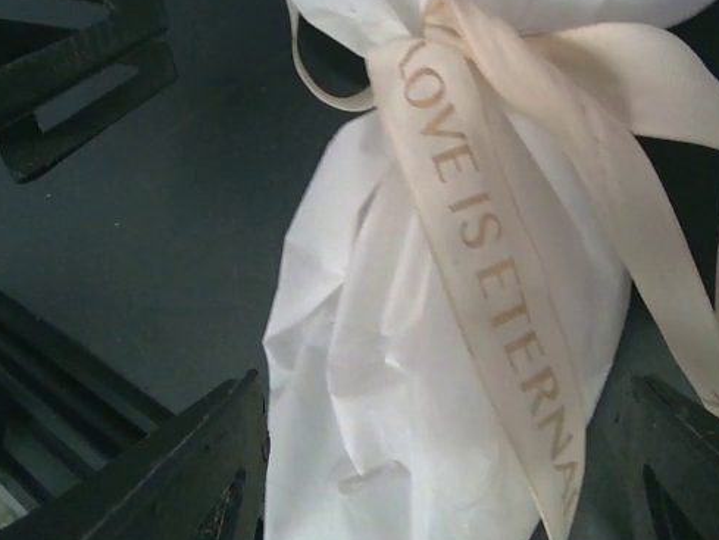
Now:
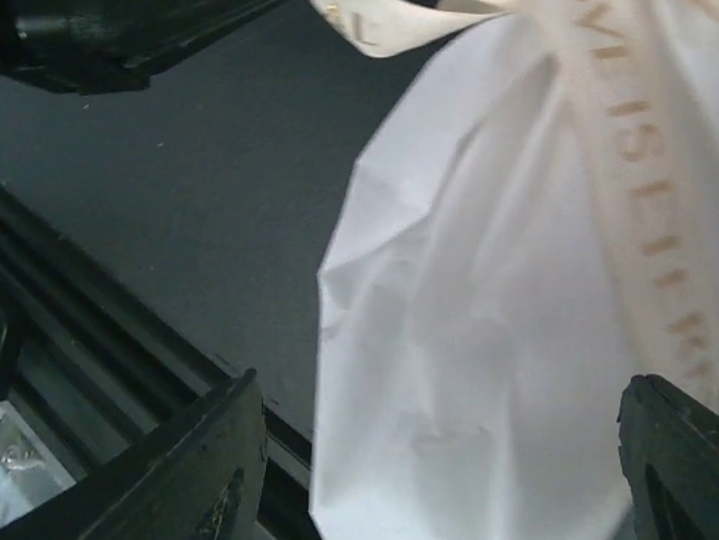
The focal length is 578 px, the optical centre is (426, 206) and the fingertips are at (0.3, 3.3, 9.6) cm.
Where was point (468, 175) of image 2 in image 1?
[365, 247]
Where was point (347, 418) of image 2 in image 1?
[292, 468]
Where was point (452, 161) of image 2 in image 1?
[354, 235]
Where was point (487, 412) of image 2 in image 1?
[401, 450]
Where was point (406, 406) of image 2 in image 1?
[338, 452]
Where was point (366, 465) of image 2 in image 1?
[308, 509]
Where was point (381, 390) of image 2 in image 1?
[318, 440]
